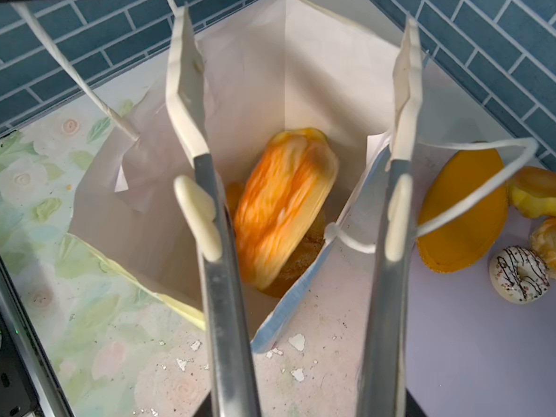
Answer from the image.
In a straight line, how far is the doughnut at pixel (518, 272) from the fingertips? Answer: 43.3 cm in a straight line.
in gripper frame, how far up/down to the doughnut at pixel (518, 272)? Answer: Move 16.2 cm down.
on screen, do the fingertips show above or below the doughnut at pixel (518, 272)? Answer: In the photo, the fingertips are below the doughnut at pixel (518, 272).
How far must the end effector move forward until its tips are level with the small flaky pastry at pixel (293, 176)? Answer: Approx. 17.7 cm.
